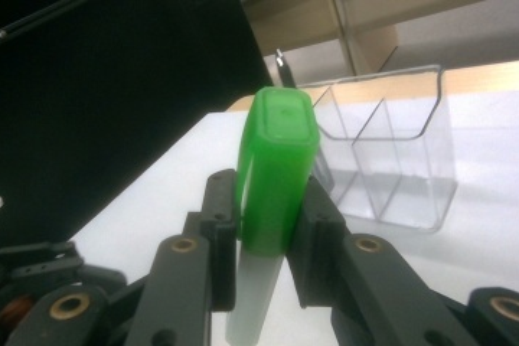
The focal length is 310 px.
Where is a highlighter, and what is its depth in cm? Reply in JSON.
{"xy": [280, 140], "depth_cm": 6.9}
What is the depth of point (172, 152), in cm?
58.1
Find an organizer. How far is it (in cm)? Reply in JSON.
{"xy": [384, 169], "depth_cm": 21.1}
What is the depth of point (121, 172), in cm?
124.6
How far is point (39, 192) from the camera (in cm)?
107.5
